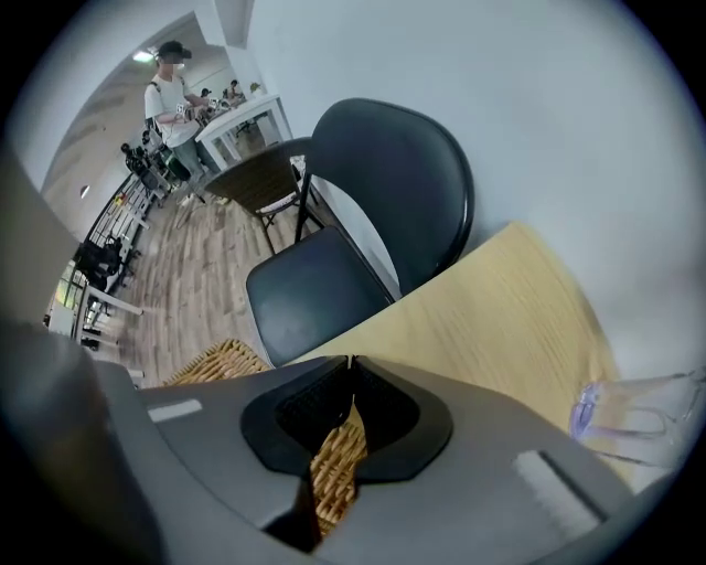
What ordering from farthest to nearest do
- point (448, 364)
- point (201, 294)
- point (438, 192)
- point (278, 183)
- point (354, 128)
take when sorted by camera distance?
point (201, 294)
point (278, 183)
point (354, 128)
point (438, 192)
point (448, 364)

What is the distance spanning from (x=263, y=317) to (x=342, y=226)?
0.716 meters

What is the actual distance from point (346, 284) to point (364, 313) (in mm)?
100

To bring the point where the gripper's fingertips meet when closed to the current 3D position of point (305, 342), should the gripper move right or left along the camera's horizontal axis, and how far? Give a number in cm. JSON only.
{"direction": "left", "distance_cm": 12.8}

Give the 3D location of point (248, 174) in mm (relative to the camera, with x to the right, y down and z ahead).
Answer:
(-367, -353, 464)

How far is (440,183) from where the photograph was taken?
0.501 ft

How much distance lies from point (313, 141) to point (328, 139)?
2.62 inches

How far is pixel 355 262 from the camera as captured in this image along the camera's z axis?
505mm

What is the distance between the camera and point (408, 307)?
11.4 cm

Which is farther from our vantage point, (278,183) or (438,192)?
(278,183)

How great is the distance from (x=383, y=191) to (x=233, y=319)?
1.108 meters

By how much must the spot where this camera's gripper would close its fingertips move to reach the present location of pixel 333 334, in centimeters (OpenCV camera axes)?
(-4.9, 10.0, 31.7)

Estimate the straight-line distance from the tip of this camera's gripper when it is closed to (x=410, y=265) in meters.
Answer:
0.159

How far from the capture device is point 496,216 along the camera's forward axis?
0.154 meters

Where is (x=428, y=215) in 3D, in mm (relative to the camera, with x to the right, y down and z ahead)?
(86, -71, 178)

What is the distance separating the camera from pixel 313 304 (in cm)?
46.4

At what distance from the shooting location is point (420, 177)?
6.70 inches

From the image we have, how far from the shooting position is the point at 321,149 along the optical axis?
0.318 metres

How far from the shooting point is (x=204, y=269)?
3.559 feet

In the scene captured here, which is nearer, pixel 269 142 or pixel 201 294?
pixel 201 294

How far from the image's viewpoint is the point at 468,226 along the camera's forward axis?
0.488 feet

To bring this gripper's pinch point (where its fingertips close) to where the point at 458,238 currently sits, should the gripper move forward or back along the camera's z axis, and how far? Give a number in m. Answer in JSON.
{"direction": "forward", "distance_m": 0.049}

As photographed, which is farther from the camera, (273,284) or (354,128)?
(273,284)

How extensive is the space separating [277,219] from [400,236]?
1209 millimetres

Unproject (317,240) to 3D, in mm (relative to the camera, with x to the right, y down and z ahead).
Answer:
(-129, -126, 554)

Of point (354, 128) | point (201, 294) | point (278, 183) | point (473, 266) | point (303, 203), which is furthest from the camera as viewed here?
point (201, 294)

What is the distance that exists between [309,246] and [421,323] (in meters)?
0.504
